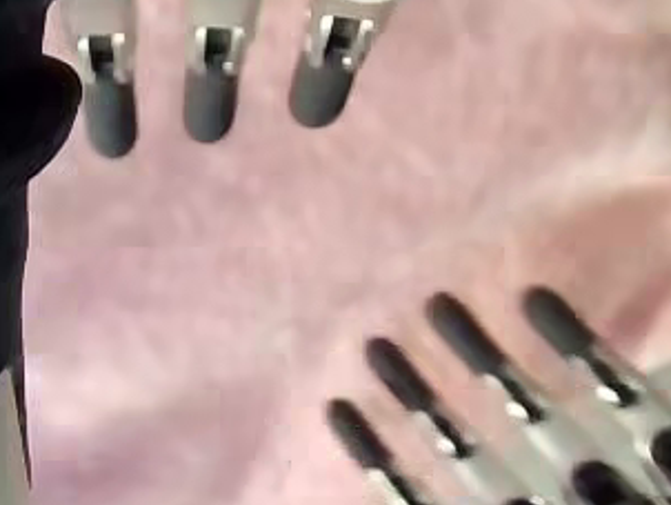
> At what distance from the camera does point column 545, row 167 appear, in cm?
about 32.8 cm
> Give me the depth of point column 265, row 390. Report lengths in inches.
about 12.5 in
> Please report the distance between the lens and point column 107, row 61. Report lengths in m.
about 0.145 m
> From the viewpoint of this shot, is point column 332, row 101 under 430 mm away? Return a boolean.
true
